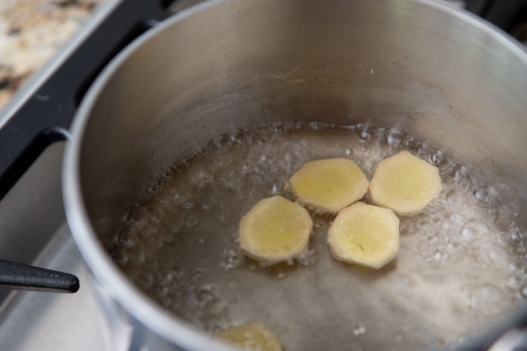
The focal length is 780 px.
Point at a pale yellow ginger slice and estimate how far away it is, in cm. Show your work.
Pixel: (329, 183)
Endpoints: (291, 183), (367, 183)
Span in pixels = 367 − 291 = 76 px
Real span ≈ 2.7 cm
Depth = focal length × real span / span in pixels = 780 × 2.7 / 76 = 27.7 cm
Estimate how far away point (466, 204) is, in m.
0.275
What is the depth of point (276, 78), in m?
0.281
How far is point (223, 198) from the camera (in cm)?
27.8
